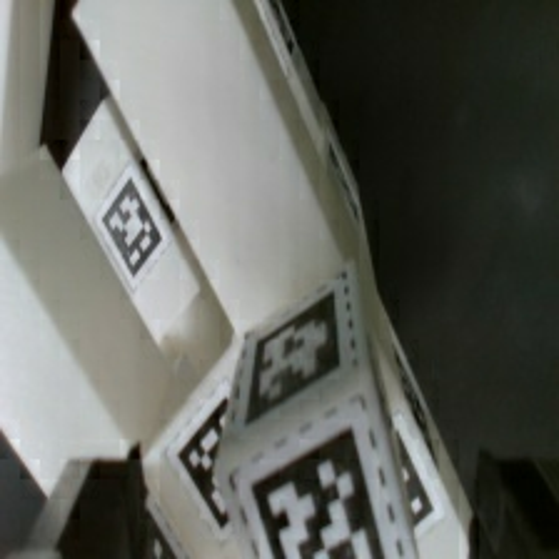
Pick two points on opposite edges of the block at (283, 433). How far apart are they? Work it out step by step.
Actual size ≈ 2.8 cm
Opposite edges: (221, 447), (382, 411)
Size in the image = sqrt((382 - 221)^2 + (447 - 411)^2) = 165 px
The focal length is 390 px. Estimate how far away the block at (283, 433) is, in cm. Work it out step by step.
Depth = focal length * actual size / size in the image = 390 * 2.8 / 165 = 6.6 cm
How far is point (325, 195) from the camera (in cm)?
10.1
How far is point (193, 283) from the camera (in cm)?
16.9
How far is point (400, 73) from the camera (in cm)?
18.9
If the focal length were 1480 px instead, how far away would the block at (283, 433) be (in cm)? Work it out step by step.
Depth = focal length * actual size / size in the image = 1480 * 2.8 / 165 = 25.1 cm
